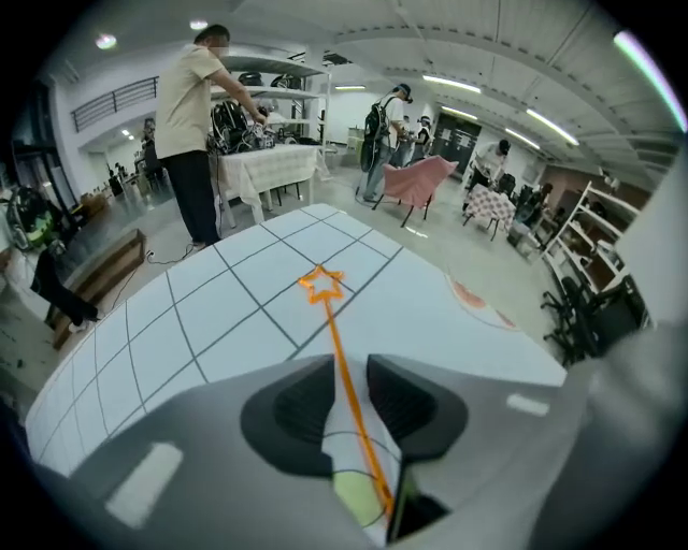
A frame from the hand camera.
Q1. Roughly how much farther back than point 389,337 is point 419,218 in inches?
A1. Depth difference is 79.3 inches.

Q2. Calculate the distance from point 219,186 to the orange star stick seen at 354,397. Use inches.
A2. roughly 61.4 inches

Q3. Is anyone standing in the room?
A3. Yes, several people are standing in the room.

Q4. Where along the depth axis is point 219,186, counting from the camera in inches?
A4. Roughly 38.5 inches from the viewpoint.

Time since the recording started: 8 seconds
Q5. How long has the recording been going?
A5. 8 seconds

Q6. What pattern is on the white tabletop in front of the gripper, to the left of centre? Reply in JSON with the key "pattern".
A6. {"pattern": "grid of dark lines"}

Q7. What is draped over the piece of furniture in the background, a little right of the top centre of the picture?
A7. It is a pink cloth.

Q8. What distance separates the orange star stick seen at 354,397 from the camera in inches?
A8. Its depth is about 3.9 inches.

